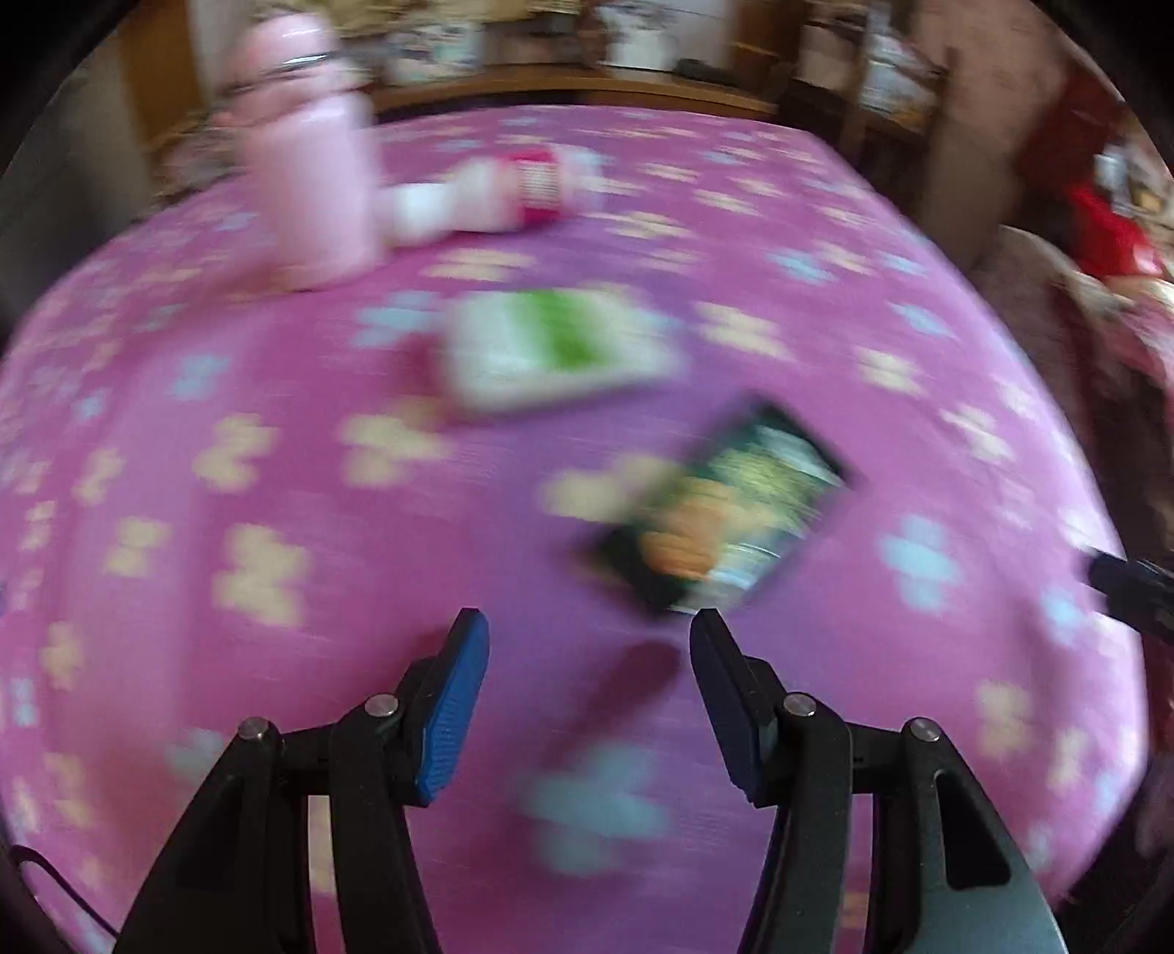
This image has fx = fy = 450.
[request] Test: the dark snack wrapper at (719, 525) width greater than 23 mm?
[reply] yes
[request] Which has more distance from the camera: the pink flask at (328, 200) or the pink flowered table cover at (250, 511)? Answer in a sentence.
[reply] Depth comparison of the pink flowered table cover at (250, 511) and the pink flask at (328, 200): the farther is the pink flask.
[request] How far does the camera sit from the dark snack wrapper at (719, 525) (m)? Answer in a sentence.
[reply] Seen from the camera, the dark snack wrapper at (719, 525) lies at a depth of 0.145 m.
